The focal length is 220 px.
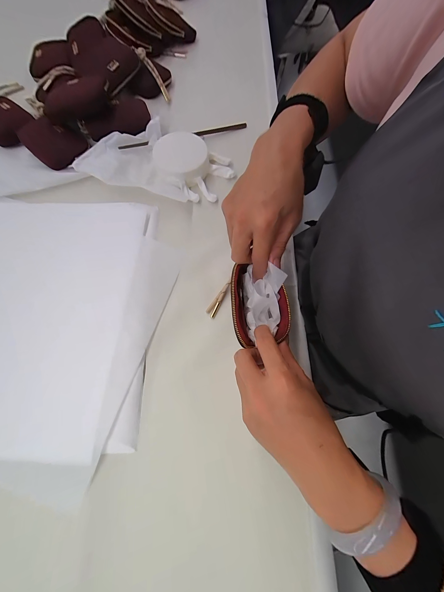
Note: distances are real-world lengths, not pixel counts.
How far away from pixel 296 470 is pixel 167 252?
0.307 metres

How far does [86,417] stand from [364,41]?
51.5cm

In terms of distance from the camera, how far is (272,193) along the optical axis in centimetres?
20.6

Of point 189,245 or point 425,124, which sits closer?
point 425,124

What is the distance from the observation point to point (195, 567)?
0.237 meters

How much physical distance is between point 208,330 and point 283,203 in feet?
0.614

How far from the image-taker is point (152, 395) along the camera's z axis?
0.283 meters

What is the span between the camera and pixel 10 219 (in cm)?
36.9

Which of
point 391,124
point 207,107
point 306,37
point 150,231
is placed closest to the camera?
point 391,124

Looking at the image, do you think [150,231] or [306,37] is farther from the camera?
[306,37]

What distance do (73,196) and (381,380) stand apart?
49.7cm

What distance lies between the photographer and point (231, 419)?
0.907 ft

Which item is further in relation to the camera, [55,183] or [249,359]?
[55,183]

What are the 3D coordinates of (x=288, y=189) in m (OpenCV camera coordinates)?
(0.063, -0.102, 0.208)

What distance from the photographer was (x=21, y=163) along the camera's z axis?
0.398 m

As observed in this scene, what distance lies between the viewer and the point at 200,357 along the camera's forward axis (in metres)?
0.296

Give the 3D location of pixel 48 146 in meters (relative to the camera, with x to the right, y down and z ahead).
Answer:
(-0.308, -0.266, 0.386)

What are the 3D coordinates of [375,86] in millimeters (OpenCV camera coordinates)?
(157, -215, 222)

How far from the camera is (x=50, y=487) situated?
244mm

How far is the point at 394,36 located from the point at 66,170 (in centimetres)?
46.5

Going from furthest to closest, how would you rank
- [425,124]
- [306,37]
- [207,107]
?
[306,37], [207,107], [425,124]

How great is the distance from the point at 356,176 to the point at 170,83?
492mm

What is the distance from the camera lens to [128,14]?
1.548ft
